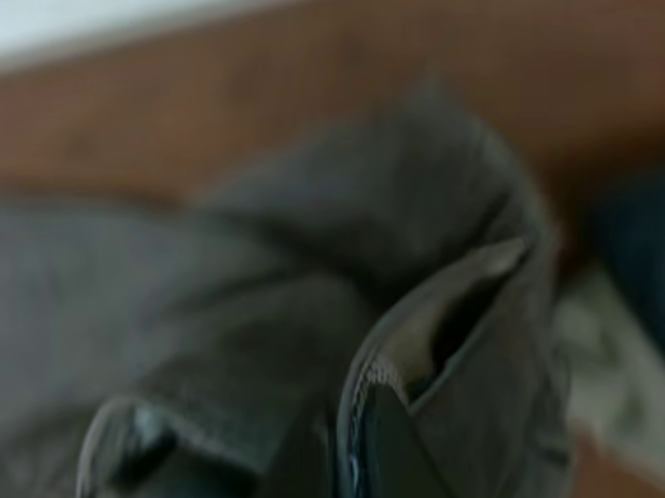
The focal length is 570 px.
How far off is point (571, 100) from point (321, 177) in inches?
7.76

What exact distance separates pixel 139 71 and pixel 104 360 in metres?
0.24

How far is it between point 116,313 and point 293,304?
12.0 centimetres

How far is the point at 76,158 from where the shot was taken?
17.34 inches

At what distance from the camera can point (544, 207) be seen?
0.39 m

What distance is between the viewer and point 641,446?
312mm

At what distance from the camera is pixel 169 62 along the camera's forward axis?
46.4 centimetres

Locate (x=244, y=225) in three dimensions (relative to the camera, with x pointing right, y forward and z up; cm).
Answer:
(-6.0, 39.3, 1.6)

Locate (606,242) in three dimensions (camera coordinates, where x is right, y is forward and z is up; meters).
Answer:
(0.148, 0.304, 0.003)

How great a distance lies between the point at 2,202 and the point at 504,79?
39.0 centimetres

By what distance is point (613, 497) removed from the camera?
12.86 inches

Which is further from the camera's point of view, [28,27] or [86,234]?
[28,27]

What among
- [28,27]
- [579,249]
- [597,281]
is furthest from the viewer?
[28,27]

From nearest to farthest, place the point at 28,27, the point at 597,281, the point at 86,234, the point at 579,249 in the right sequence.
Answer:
the point at 597,281, the point at 579,249, the point at 86,234, the point at 28,27

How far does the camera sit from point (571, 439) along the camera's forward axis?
334mm

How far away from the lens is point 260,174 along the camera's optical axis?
1.347 feet

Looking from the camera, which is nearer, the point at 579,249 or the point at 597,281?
the point at 597,281

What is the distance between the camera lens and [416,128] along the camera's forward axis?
15.93 inches

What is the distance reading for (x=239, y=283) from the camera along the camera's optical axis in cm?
36.8

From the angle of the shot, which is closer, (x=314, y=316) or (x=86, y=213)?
(x=314, y=316)

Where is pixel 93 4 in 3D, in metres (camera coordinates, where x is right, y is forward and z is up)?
(-0.186, 0.439, 0.191)

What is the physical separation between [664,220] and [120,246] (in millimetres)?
337
